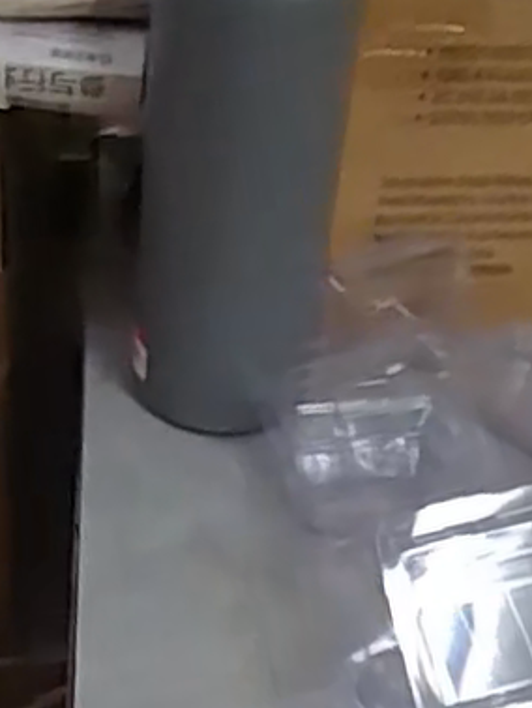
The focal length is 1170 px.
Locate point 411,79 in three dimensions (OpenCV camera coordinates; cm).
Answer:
(6.7, -12.6, 52.7)

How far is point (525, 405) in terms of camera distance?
1.763 ft

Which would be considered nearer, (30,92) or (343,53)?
(343,53)

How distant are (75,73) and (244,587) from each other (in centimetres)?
22.4

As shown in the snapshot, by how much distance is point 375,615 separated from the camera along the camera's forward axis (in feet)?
1.469

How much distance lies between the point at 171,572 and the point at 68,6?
0.243 meters

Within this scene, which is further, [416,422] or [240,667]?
[416,422]

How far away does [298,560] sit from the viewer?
0.480 m

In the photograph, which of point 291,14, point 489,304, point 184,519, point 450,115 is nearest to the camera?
point 291,14

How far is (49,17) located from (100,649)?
0.262 meters

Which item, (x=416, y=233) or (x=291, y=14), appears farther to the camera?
(x=416, y=233)

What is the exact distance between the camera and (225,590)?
0.469 m

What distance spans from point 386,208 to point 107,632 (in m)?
0.244

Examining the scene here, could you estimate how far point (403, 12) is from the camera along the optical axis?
0.516m

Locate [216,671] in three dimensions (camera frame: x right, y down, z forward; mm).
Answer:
(-18, 114, 436)

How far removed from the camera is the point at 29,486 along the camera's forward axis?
29.00 inches

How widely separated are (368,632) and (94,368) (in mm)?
191

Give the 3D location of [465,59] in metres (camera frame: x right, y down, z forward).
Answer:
(0.092, -0.136, 0.529)

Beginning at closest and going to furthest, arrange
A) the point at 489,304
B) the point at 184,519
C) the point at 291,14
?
the point at 291,14 → the point at 184,519 → the point at 489,304

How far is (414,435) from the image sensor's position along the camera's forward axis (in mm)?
522

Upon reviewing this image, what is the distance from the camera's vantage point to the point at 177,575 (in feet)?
1.555

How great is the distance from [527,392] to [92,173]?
34.5 centimetres

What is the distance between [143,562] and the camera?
478 millimetres
